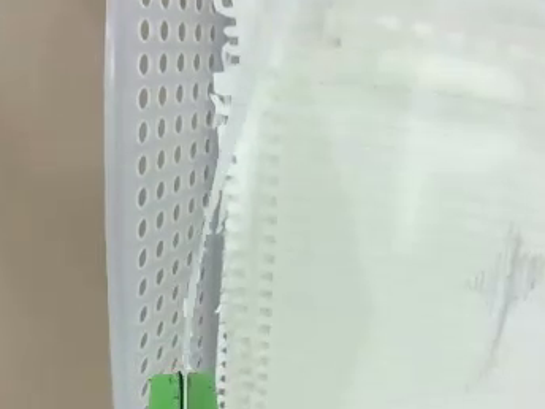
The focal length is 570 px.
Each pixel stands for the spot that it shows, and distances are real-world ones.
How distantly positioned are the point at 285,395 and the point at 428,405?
70mm

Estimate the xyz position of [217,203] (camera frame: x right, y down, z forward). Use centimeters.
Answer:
(-2.4, -0.1, 25.5)

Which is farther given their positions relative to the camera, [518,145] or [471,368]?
[471,368]

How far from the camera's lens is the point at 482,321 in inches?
9.13

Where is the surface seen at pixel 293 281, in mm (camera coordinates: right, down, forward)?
(10, 34, 257)

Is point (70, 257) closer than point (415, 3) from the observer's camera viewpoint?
No

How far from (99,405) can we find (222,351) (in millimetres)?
105

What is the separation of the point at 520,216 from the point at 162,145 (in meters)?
0.142

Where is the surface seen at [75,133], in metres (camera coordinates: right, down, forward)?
(-0.100, -0.038, 0.284)

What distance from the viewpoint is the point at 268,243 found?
10.05 inches

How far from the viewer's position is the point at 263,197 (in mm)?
250

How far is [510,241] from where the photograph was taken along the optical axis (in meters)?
0.220

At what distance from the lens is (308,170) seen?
24.2 centimetres

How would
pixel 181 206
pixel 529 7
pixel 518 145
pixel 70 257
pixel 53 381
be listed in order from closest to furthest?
1. pixel 529 7
2. pixel 518 145
3. pixel 181 206
4. pixel 70 257
5. pixel 53 381

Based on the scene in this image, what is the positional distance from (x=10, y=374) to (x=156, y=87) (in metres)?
0.251

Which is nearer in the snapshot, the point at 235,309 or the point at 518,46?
the point at 518,46

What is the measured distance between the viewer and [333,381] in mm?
261

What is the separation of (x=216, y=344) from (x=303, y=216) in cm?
8.3

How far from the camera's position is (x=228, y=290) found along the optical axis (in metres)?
0.269

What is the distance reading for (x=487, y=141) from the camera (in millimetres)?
215

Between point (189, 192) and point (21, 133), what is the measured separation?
0.122 meters

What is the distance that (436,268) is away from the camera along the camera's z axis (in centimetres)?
23.4

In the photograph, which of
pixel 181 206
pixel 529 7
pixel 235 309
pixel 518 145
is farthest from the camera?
pixel 235 309
